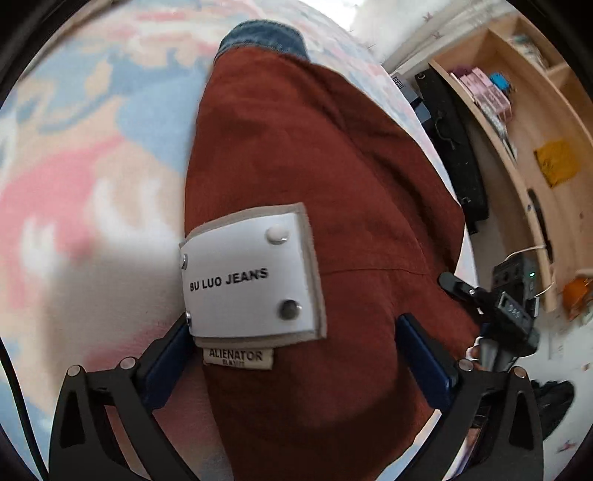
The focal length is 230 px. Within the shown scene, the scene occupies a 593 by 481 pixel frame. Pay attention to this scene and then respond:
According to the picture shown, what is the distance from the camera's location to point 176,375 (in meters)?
0.07

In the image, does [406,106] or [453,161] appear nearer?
[406,106]

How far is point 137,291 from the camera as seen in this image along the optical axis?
7.3cm

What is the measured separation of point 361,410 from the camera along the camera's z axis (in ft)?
0.24

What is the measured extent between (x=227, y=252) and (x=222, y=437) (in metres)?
0.08

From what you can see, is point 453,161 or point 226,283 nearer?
point 226,283

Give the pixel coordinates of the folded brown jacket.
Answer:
(315,166)

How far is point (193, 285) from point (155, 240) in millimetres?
27

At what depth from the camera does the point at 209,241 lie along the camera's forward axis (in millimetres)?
76

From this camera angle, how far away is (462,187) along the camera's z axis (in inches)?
26.13

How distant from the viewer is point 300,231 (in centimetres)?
7.1

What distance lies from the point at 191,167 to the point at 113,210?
0.04 m

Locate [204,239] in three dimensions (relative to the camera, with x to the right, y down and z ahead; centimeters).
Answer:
(-3.3, -0.4, 7.7)

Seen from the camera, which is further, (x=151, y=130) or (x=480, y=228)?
(x=480, y=228)

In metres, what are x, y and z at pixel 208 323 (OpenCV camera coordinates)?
(-0.030, 0.025, 0.073)

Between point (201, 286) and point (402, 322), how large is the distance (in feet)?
0.28

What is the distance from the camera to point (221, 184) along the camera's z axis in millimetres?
91

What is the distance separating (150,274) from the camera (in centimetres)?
7.8
